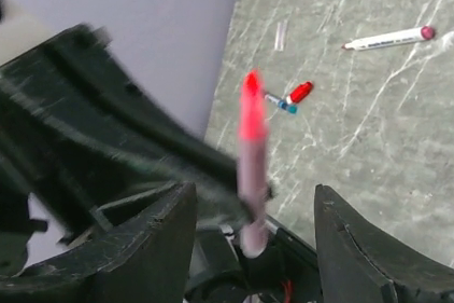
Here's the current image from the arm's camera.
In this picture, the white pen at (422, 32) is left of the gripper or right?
right
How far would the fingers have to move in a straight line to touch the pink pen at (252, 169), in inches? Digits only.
0.6
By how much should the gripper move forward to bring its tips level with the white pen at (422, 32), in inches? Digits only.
10.2
